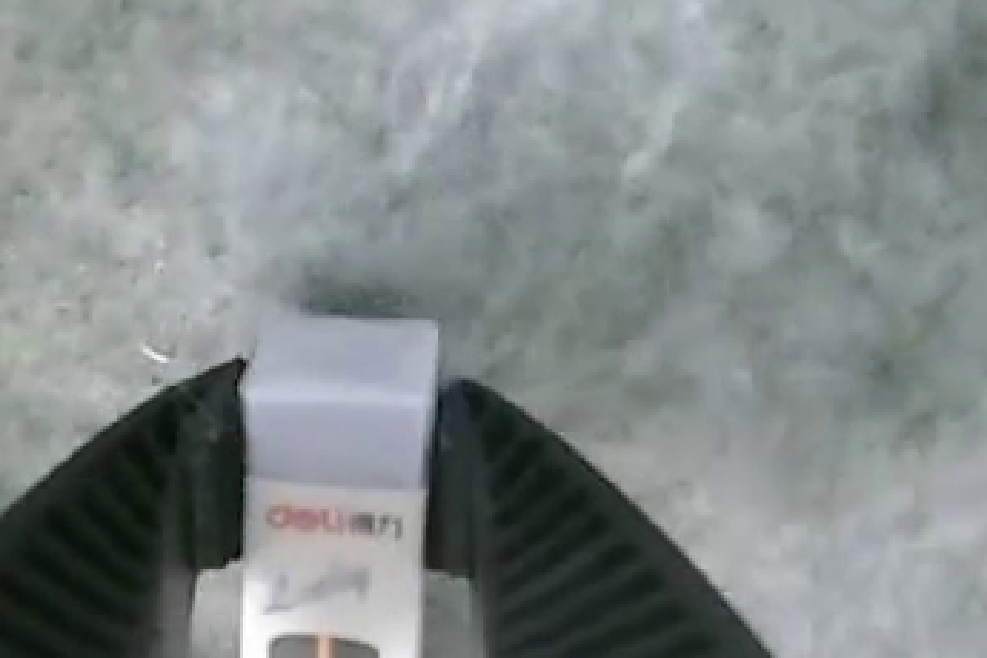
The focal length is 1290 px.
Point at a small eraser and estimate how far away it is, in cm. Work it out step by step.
Pixel: (327, 622)
Edge pixels: (240, 599), (420, 607)
Span in pixels = sqrt((420 - 240)^2 + (607 - 599)^2) = 180 px
True span: about 1.7 cm
Depth = focal length * true span / span in pixels = 1290 * 1.7 / 180 = 12.2 cm
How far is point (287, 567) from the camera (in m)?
0.123
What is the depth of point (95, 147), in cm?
12.8
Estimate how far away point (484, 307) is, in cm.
13.4
